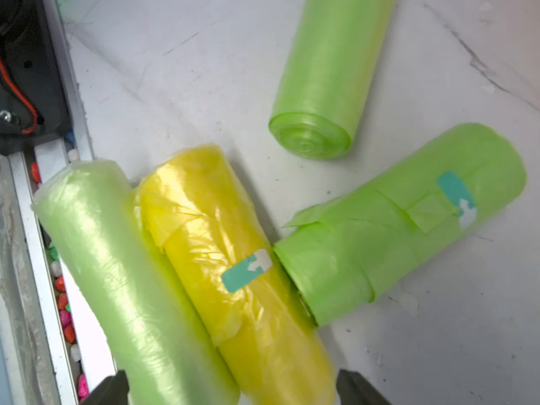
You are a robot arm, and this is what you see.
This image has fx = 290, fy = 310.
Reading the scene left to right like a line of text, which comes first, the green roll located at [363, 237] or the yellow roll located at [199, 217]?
the yellow roll
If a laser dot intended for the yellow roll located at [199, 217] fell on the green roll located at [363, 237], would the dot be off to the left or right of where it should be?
right
